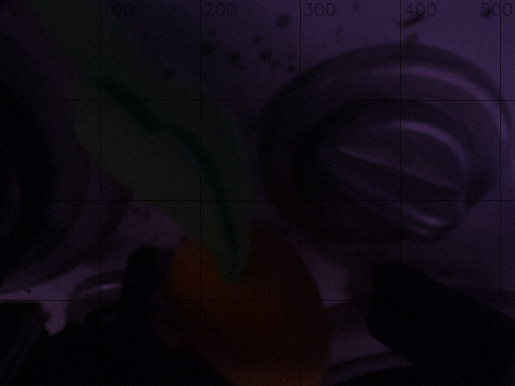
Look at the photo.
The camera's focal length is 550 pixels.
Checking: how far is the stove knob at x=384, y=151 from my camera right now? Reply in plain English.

It's roughly 11.9 centimetres from the lens.

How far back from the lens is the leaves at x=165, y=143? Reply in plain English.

Its depth is about 10.7 centimetres.

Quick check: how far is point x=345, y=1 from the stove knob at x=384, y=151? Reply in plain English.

I'd say 3.2 centimetres.

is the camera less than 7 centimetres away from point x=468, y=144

no

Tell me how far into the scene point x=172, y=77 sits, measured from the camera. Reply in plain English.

That's 11.7 centimetres.

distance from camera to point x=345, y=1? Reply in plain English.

It's 10.5 centimetres away.

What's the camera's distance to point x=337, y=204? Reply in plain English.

It's 13.0 centimetres away.

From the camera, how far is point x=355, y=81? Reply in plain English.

11.2 centimetres or so.

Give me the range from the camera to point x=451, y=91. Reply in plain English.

Estimated at 11.3 centimetres.

